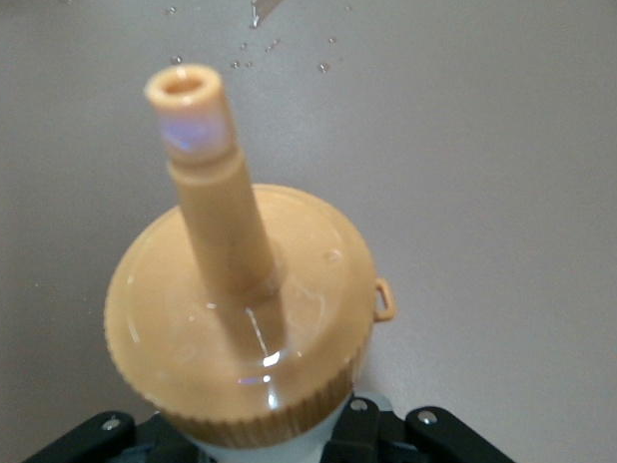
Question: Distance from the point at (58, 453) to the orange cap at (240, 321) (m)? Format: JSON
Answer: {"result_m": 0.066}

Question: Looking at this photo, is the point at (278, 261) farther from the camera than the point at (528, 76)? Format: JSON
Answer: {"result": false}

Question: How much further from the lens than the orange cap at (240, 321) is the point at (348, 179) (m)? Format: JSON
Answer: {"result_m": 0.216}

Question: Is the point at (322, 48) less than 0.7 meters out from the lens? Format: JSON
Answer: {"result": true}

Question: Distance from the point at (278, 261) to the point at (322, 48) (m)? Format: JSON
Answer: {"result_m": 0.308}

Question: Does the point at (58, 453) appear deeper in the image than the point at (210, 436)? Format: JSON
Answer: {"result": true}

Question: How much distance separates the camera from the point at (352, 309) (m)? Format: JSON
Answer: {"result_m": 0.076}

